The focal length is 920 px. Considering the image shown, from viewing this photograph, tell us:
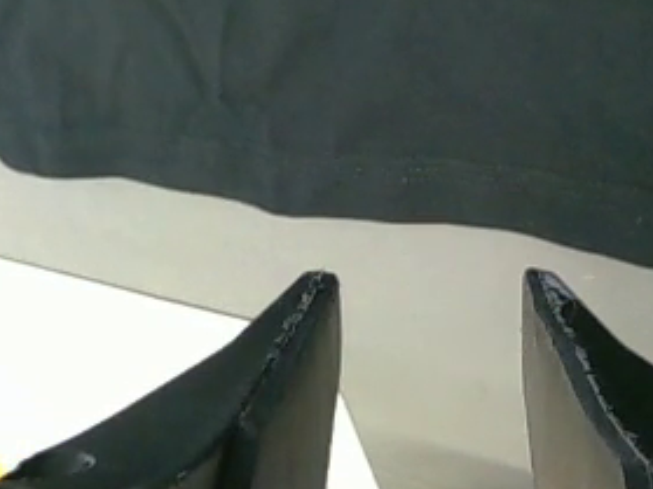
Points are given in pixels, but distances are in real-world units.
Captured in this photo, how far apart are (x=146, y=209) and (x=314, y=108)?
129mm

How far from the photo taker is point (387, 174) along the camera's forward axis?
0.244 metres

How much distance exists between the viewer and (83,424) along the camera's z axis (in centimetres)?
35.1

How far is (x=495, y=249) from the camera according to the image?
0.834 ft

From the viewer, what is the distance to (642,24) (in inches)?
6.99

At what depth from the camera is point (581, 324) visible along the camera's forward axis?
117 millimetres

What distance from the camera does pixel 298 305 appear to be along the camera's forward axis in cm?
13.1

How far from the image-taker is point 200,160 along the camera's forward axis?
293mm

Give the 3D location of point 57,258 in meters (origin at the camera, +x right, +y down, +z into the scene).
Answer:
(-0.122, 0.006, 0.436)

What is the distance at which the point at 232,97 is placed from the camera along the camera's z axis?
268mm

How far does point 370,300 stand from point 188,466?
232 mm

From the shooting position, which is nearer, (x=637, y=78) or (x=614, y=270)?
(x=637, y=78)

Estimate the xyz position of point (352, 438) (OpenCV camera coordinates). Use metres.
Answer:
(0.011, 0.076, 0.367)

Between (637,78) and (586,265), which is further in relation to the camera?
(586,265)

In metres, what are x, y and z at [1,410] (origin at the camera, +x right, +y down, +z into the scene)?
(-0.126, 0.064, 0.376)

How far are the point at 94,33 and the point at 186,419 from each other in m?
0.226

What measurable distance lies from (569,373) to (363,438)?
0.897 feet

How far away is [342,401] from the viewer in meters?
0.358

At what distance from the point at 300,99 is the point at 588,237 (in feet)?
0.285

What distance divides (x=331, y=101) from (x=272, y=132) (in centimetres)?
2.7
